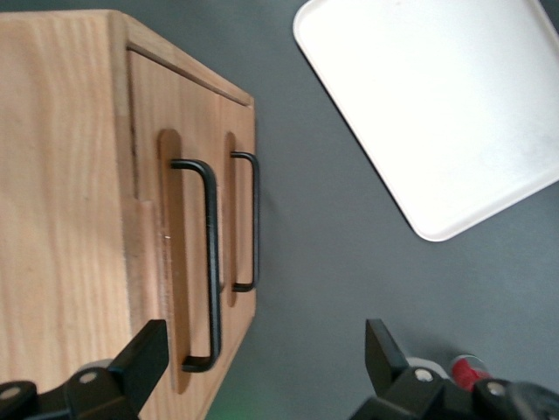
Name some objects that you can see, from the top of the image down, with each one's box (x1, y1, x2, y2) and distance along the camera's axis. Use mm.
1. white tray: [293, 0, 559, 241], 457 mm
2. wooden cabinet: [0, 10, 256, 419], 199 mm
3. red cylindrical object: [452, 356, 492, 392], 491 mm

